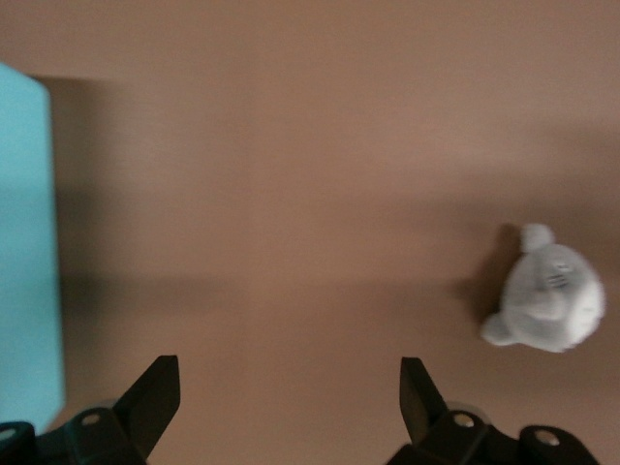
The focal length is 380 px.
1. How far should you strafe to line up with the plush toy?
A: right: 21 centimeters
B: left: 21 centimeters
A: right: 21 centimeters
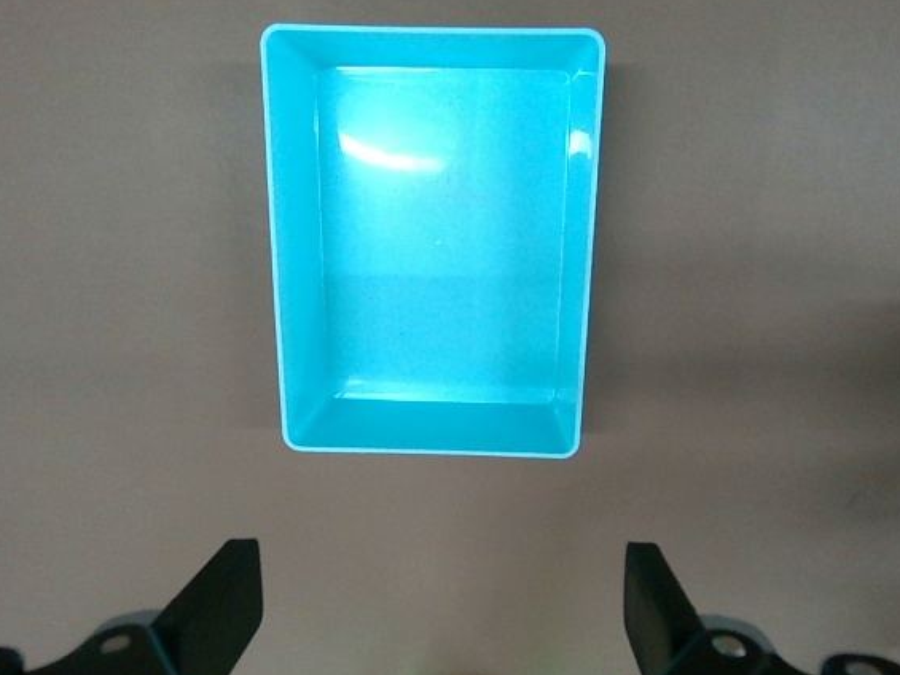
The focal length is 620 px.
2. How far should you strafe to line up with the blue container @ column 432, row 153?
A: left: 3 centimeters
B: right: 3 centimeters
A: left: 3 centimeters
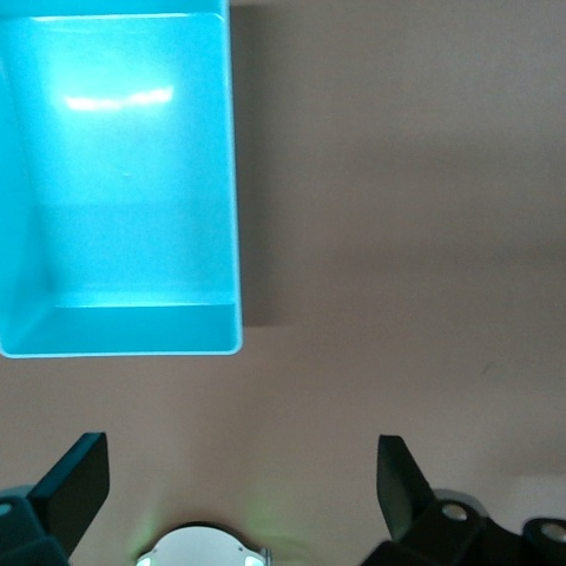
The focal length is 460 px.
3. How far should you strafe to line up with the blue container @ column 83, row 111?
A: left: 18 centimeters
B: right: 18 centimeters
A: left: 18 centimeters
